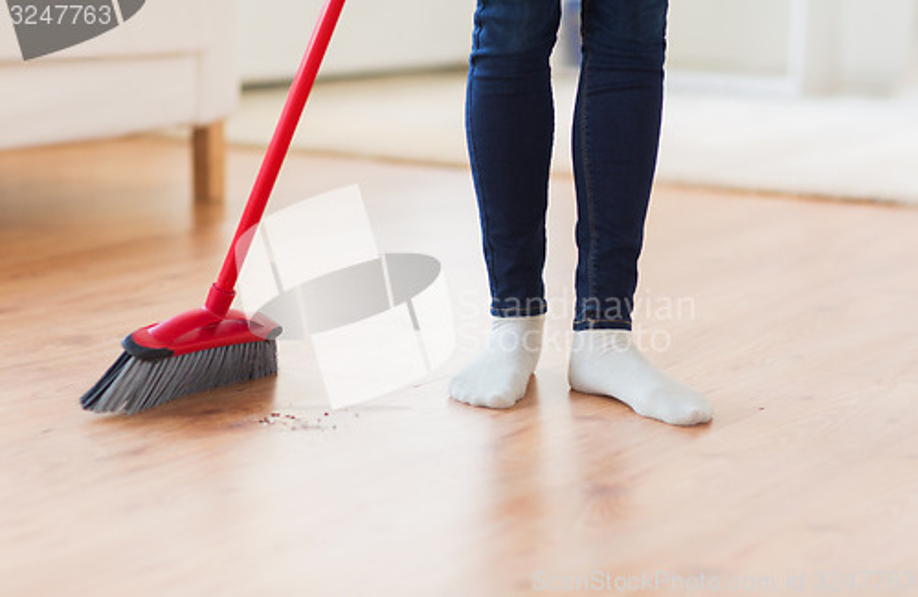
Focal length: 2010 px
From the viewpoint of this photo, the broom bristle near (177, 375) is 2.79 m away.
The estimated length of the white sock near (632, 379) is 0.22 m.
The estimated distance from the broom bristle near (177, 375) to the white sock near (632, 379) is 0.63 m.
